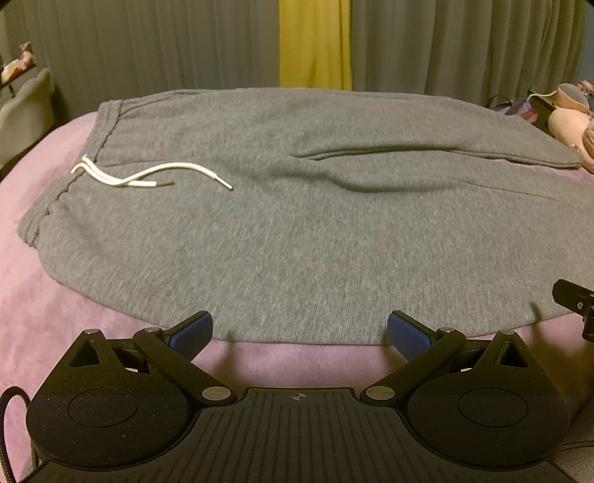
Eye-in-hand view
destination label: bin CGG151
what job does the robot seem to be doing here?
probably folding or handling clothes
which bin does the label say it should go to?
bin CGG151
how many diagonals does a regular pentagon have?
a regular pentagon has five diagonals.
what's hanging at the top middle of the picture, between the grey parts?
it's a strip of yellow curtain or fabric.
Estimate, in the real 3D scene, the distance from the white drawstring at x=147, y=183 to the spot at x=307, y=18. Give it in millimeters. A rough figure will do. Digits only.
1029
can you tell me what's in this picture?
a grey piece of clothing with a white cord is laid out on a pink surface in front of a black gripper, with grey and yellow curtains behind.
